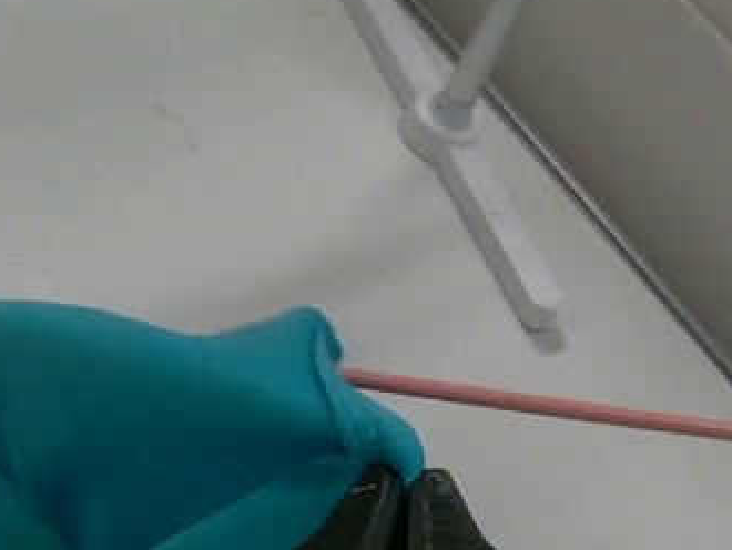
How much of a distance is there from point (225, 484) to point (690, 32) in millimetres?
578

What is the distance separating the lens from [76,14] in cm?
60.4

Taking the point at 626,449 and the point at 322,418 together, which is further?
the point at 626,449

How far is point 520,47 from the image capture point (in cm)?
75.6

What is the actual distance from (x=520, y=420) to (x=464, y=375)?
45 mm

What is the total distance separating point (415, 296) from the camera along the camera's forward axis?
56.9 cm

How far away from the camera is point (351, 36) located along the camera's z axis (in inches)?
27.84

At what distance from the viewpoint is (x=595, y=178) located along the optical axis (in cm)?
73.8

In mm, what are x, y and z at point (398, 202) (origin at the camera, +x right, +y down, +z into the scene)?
(23, -49, 615)

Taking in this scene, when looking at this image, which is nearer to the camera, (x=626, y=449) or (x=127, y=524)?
(x=127, y=524)

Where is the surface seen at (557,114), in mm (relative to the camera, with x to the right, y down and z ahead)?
(163, -135, 747)

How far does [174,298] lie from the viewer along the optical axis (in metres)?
0.498

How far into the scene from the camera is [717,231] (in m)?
0.671

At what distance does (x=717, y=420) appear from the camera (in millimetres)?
611

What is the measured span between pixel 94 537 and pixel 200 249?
322mm

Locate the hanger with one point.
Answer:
(613, 418)

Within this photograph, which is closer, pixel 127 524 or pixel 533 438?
pixel 127 524

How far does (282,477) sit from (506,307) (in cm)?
44.2
